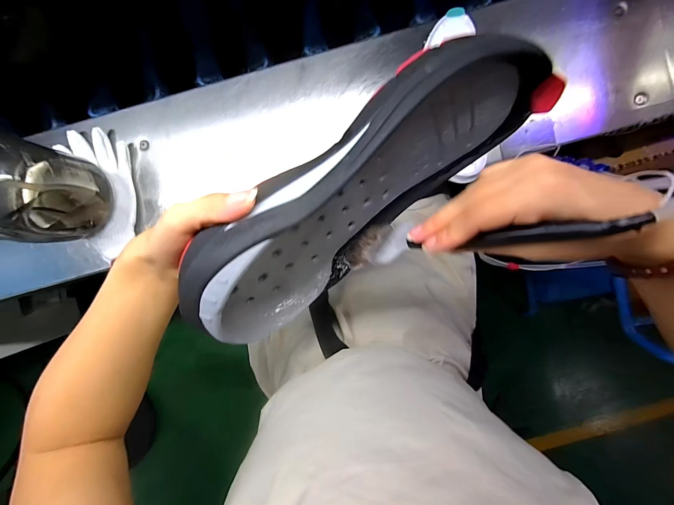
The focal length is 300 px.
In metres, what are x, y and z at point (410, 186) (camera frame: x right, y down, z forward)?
(0.066, -0.059, 0.274)

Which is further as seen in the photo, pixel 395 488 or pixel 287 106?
pixel 287 106

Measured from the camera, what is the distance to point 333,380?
25.5 centimetres

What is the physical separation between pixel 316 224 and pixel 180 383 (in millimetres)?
1433

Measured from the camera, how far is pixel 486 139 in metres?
0.286

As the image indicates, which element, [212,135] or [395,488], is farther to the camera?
[212,135]

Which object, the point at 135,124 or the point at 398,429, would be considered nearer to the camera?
the point at 398,429

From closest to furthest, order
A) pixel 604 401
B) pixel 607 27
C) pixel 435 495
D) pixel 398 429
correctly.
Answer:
1. pixel 435 495
2. pixel 398 429
3. pixel 607 27
4. pixel 604 401

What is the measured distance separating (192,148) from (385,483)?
1.669ft

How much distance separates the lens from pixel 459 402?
0.777 feet

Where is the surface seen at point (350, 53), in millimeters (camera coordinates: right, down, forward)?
(20, -303, 463)

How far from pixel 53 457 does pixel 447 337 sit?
38.1cm

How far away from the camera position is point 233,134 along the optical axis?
0.489 m

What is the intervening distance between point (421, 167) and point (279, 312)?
6.88 inches

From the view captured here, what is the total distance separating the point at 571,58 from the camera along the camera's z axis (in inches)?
17.95

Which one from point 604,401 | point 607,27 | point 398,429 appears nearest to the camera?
point 398,429

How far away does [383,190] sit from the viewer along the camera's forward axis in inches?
9.88

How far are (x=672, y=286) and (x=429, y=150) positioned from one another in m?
0.184

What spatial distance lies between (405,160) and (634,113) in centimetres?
48.3

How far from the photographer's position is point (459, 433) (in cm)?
19.3

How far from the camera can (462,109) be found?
24.2cm

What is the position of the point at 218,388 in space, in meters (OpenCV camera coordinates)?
(-0.549, 0.626, 1.406)

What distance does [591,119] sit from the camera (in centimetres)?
47.4
